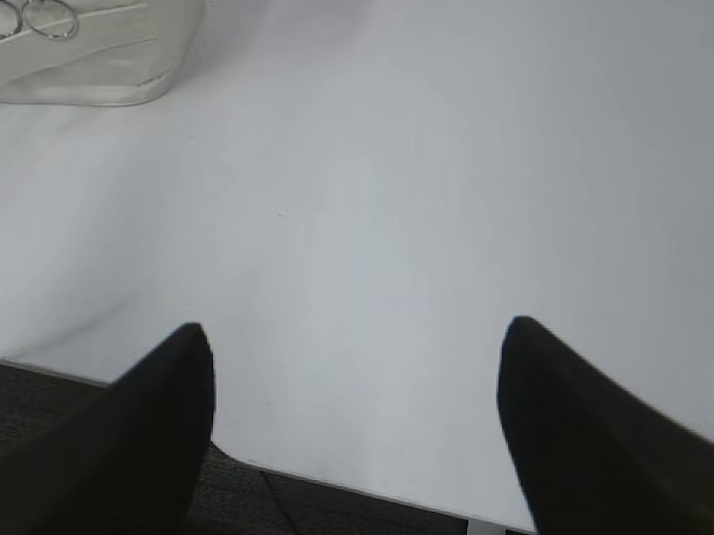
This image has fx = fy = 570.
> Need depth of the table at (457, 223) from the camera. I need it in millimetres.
349 millimetres
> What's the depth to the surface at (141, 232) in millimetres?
352 millimetres
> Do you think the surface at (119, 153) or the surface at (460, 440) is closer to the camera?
the surface at (460, 440)
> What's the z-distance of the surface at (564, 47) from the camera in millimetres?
416 millimetres
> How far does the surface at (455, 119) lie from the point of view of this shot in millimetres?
387 millimetres
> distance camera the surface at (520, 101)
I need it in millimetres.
393 millimetres
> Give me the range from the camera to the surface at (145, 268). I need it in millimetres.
340 millimetres
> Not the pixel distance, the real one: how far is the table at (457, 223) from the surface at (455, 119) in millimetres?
82 millimetres
